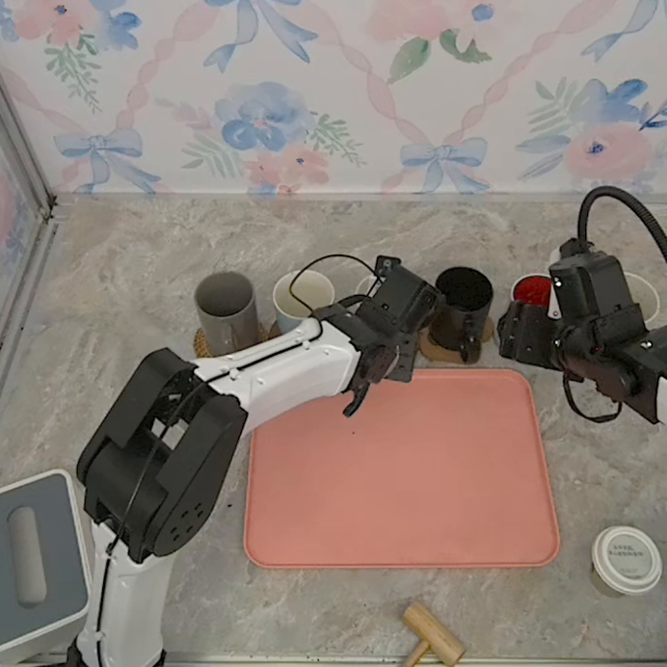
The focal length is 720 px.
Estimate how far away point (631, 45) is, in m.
1.04
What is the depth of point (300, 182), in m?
1.24
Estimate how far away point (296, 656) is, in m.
0.80
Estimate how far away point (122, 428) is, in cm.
53.3
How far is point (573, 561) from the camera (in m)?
0.86
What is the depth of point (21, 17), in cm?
100.2
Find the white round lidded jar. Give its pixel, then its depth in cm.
(626, 560), 79.2 cm
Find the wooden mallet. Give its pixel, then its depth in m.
(440, 646), 0.780 m
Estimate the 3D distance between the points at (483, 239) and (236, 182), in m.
0.43
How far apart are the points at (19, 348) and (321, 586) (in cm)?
56.6
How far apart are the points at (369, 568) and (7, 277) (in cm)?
74.6
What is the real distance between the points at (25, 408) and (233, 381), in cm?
56.9
